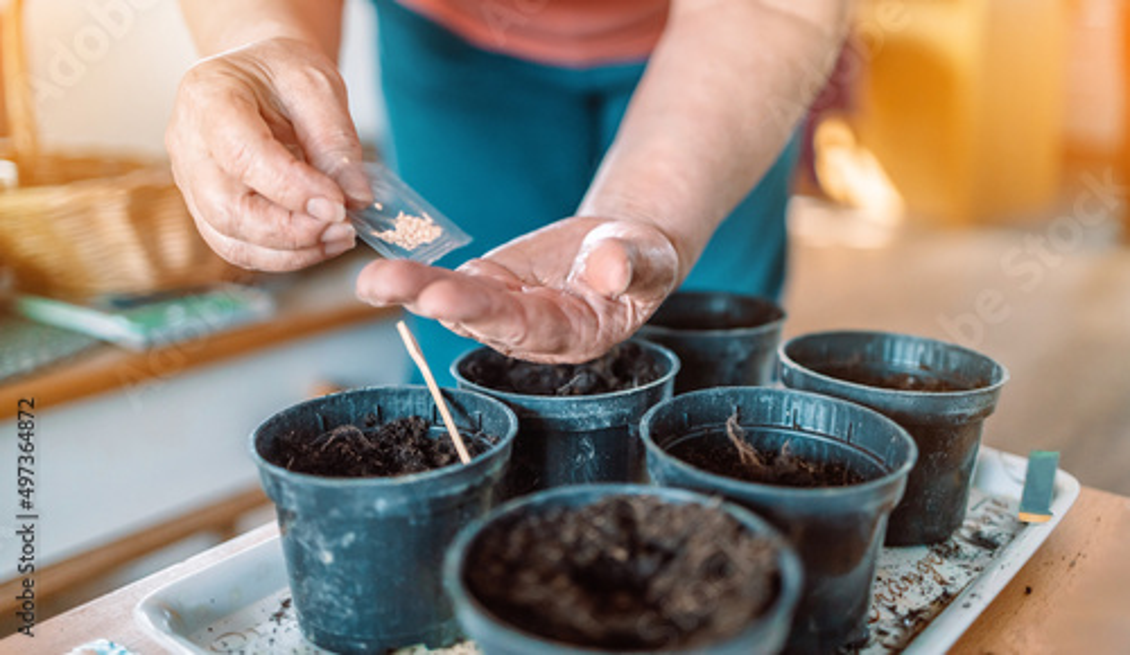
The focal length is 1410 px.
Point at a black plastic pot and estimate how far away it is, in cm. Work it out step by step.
Pixel: (911, 412)
Endpoints: (848, 333), (968, 498)
Apparent span = √((968 - 848)² + (498 - 333)²) = 204 px
Physical span ≈ 10.3 cm
Depth = focal length · physical span / apparent span = 1410 · 10.3 / 204 = 71.2 cm
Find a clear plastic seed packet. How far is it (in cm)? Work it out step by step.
Pixel: (403, 222)
Endpoints: (364, 166), (448, 251)
Apparent span = √((448 - 364)² + (251 - 166)²) = 120 px
Physical span ≈ 6.2 cm
Depth = focal length · physical span / apparent span = 1410 · 6.2 / 120 = 72.8 cm
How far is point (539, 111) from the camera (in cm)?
95.5
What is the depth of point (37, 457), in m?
1.020
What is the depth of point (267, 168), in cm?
63.8
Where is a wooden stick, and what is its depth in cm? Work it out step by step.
Pixel: (432, 387)
Endpoints: (401, 321), (468, 461)
Apparent span = √((468 - 401)² + (461 - 321)²) = 155 px
Physical span ≈ 7.4 cm
Depth = focal length · physical span / apparent span = 1410 · 7.4 / 155 = 67.3 cm
